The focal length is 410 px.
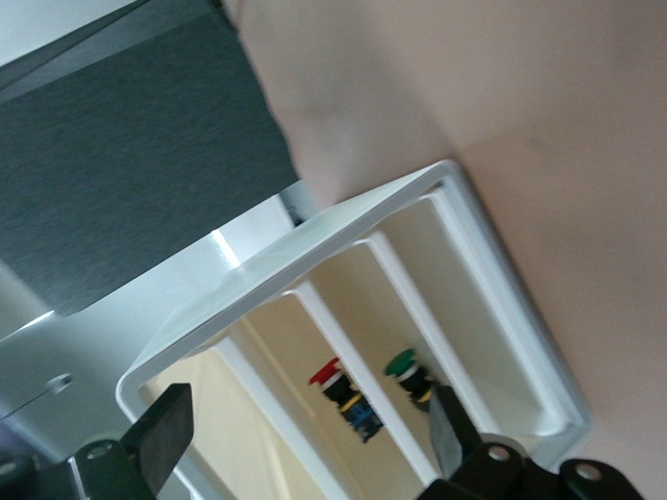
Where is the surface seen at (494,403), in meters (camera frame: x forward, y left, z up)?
(0.443, -0.174, -0.165)

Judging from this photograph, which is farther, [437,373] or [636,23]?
[437,373]

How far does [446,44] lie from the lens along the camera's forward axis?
26.3cm

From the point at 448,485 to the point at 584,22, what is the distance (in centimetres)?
20.7

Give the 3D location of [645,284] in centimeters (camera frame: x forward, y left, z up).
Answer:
(23.5, -18.2, -1.8)

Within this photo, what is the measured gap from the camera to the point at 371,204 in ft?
1.047

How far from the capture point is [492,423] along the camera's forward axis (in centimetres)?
34.2

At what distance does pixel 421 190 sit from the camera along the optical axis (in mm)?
309

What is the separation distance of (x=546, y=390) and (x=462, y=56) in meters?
0.289

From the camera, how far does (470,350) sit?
44.9 centimetres

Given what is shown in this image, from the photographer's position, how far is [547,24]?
0.200m

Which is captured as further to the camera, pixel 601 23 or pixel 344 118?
pixel 344 118

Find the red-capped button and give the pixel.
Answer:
[339,383]

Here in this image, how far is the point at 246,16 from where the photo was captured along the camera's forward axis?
529 millimetres

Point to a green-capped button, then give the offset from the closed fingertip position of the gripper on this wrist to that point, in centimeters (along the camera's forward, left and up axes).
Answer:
(409, 375), offset (23.8, -8.2, -5.9)

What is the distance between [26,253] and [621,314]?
287.8 centimetres

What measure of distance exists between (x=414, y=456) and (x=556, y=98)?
275 mm

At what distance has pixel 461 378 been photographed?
33.0 centimetres
